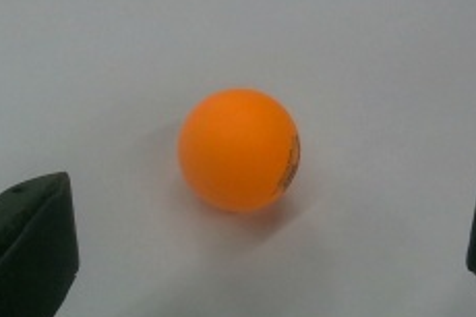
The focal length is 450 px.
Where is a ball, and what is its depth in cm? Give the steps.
Position in the image: (239, 152)
Opposite edges: (239, 90), (239, 212)
Apparent span = 212 - 90 = 122 px
True span ~ 3.8 cm
Distance from the camera = focal length * true span / apparent span = 450 * 3.8 / 122 = 14.0 cm
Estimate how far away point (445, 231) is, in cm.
16.2
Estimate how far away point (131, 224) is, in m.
0.15
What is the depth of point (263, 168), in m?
0.13
